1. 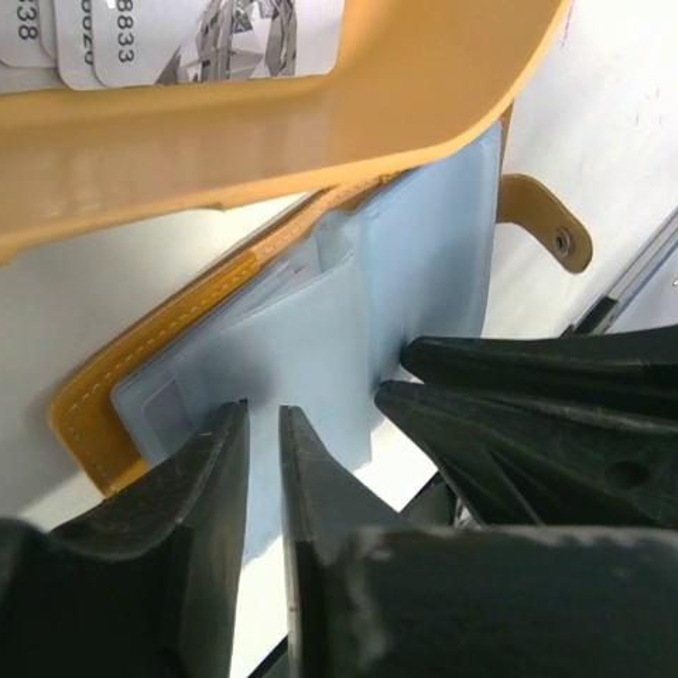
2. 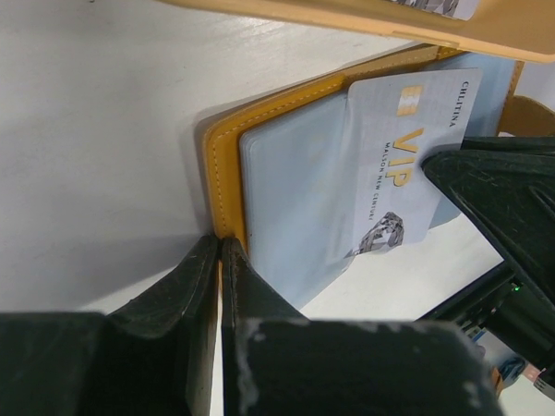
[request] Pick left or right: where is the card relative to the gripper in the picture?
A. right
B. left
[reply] A
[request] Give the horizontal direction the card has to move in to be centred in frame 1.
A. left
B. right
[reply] B
